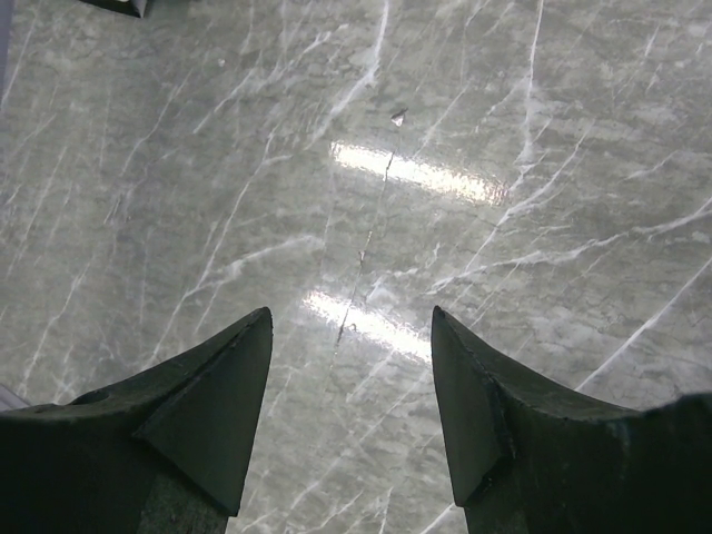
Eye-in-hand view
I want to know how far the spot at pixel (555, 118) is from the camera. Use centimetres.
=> 27.5 centimetres
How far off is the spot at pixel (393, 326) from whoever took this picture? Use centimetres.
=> 32.6 centimetres
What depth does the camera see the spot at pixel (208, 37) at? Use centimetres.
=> 38.4 centimetres
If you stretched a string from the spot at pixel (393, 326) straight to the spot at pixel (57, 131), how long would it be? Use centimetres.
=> 43.4 centimetres
